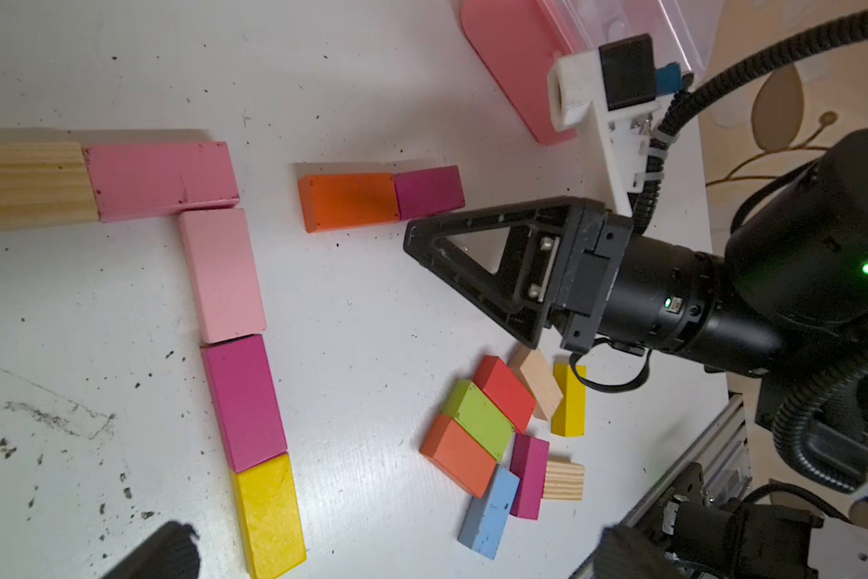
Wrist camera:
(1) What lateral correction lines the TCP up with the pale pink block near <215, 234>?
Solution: Left by 9.1 centimeters.
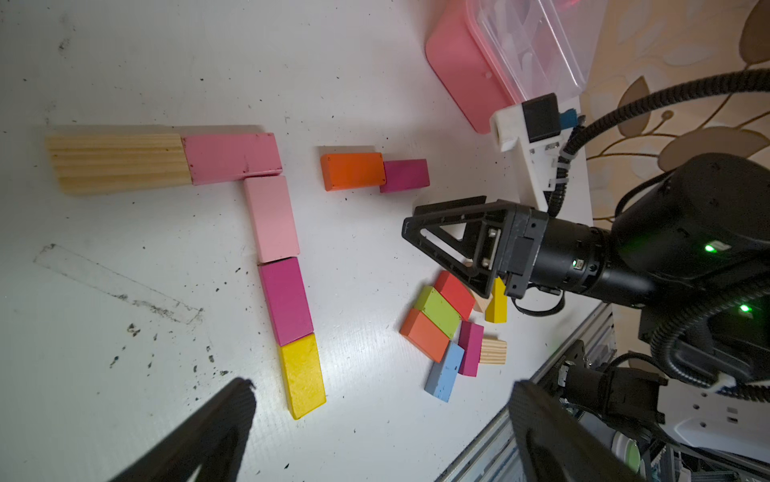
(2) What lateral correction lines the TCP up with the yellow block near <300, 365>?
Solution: Left by 6.7 centimeters.
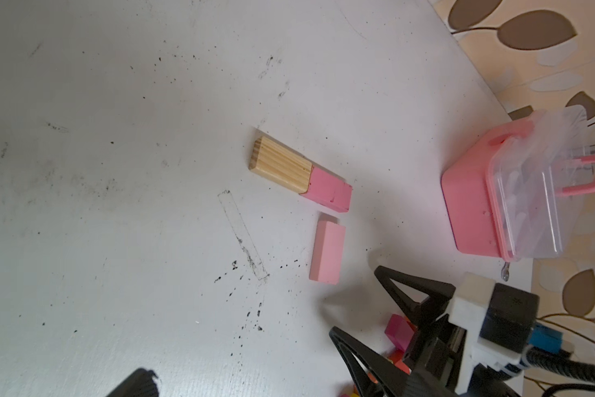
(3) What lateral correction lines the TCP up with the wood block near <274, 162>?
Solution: Left by 0.7 centimeters.
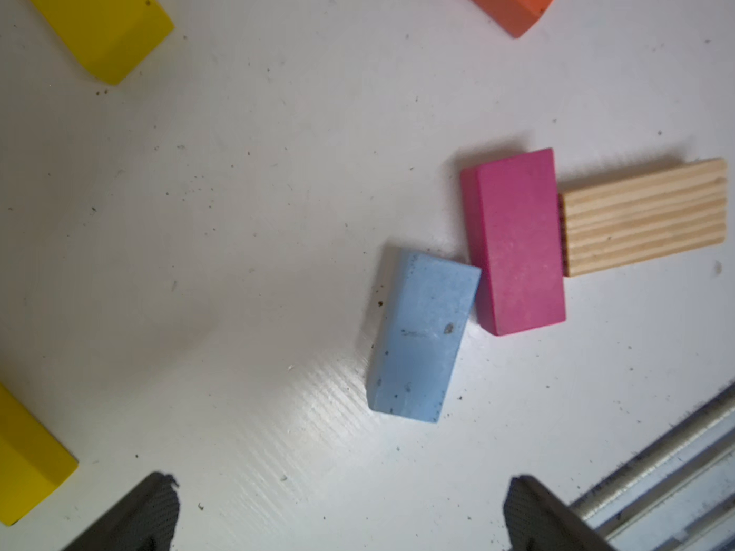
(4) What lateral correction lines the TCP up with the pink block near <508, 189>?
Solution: Right by 5.8 centimeters.
